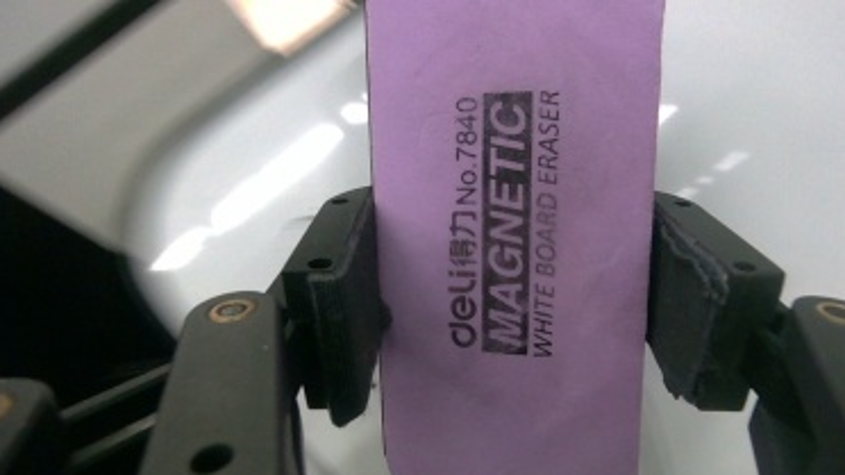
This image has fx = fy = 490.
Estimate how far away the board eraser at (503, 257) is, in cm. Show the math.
Real size ≈ 5.3 cm
Opposite edges: (380, 257), (648, 257)
Size in pixels = 648 - 380 = 268 px
Distance = focal length × real size / size in pixels = 490 × 5.3 / 268 = 9.7 cm
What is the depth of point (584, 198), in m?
0.093
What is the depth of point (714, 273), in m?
0.079
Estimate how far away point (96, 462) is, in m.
0.063
